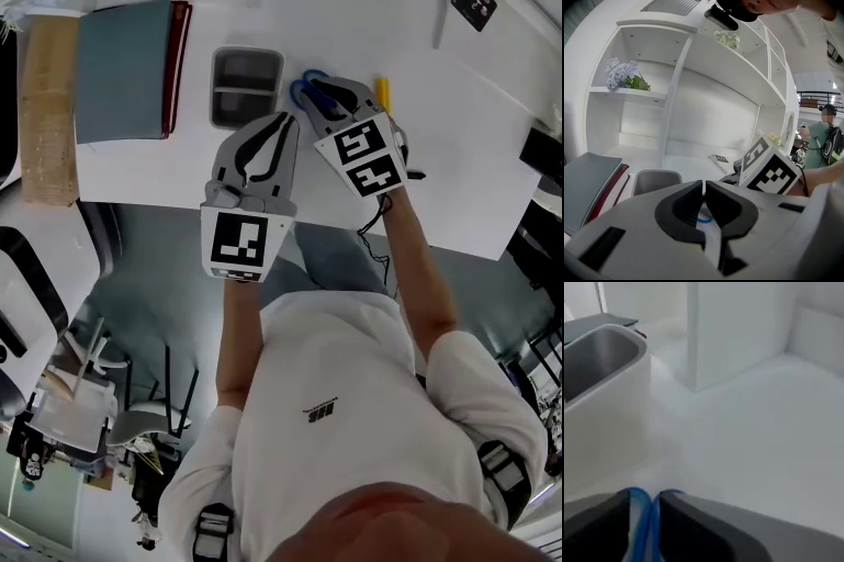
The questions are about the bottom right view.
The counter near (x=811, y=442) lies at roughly 0.191 metres from the camera.
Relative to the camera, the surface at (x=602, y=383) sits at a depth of 0.095 metres.
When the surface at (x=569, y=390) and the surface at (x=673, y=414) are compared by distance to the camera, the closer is the surface at (x=569, y=390).
